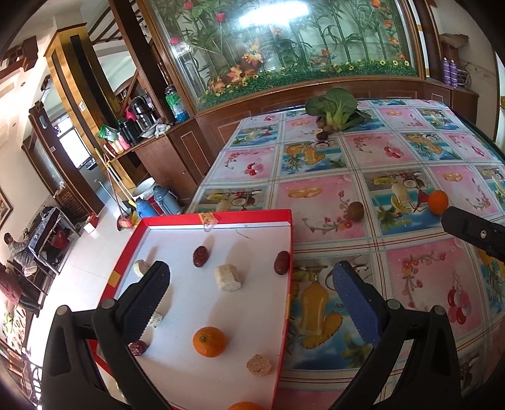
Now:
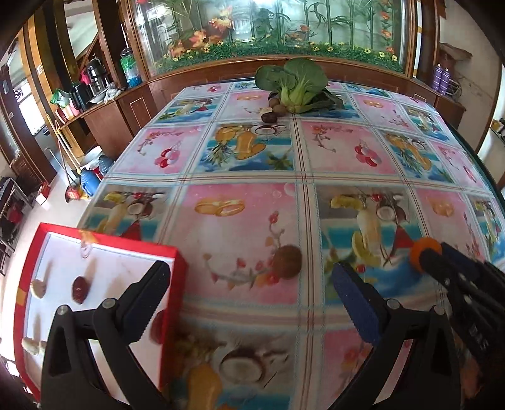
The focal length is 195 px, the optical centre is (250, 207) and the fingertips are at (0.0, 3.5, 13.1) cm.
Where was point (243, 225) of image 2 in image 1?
[323, 200]
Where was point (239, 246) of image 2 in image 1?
[323, 211]
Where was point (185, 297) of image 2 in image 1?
[294, 244]
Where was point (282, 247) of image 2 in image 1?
[351, 203]
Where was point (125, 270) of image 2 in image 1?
[243, 237]
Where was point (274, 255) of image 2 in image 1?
[347, 212]
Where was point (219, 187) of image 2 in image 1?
[301, 182]
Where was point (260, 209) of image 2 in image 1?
[332, 190]
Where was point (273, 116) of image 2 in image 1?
[325, 134]
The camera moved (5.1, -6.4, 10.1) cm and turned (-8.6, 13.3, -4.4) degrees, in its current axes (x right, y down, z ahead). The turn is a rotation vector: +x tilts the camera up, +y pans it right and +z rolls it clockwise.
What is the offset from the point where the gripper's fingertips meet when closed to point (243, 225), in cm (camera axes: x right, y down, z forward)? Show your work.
In image 1: (323, 200)
Lens distortion: small
Without the rotation = (323, 200) rotated by (8.6, -13.3, 4.4) degrees = (277, 175)
Disparity in y = 175 - 225 = -50 px
Pixels from centre = 175 - 207 = -32 px
Depth = (focal length * move down - pixels from centre * move ahead) / disparity = (195 * (-6.4) - (-32) * 10.1) / (-50) = (-1248 - (-323.2)) / (-50) = -924.8 / (-50) = 18.5 cm
Right of the camera = (x - centre x) * depth / focal length = (243 - 250) * 18.5 / 195 = -0.7 cm
Down from the camera = (y - centre y) * depth / focal length = (225 - 207) * 18.5 / 195 = 1.7 cm
Offset = (right, down, depth) - fingertips = (-0.7, 1.7, 18.5) - (0.0, 3.5, 13.1) = (-0.7, -1.8, 5.4) cm
Between the fingers? no
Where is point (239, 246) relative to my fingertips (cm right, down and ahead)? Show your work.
In image 1: (323, 211)
Lens distortion: small
Without the rotation = (323, 211) rotated by (8.6, -13.3, 4.4) degrees = (276, 186)
Disparity in y = 186 - 246 = -60 px
Pixels from centre = 186 - 207 = -21 px
Depth = (focal length * move down - pixels from centre * move ahead) / disparity = (195 * (-6.4) - (-21) * 10.1) / (-60) = (-1248 - (-212.1)) / (-60) = -1035.9 / (-60) = 17.3 cm
Right of the camera = (x - centre x) * depth / focal length = (239 - 250) * 17.3 / 195 = -1.0 cm
Down from the camera = (y - centre y) * depth / focal length = (246 - 207) * 17.3 / 195 = 3.5 cm
Offset = (right, down, depth) - fingertips = (-1.0, 3.5, 17.3) - (0.0, 3.5, 13.1) = (-1.0, 0.0, 4.2) cm
Between the fingers? no
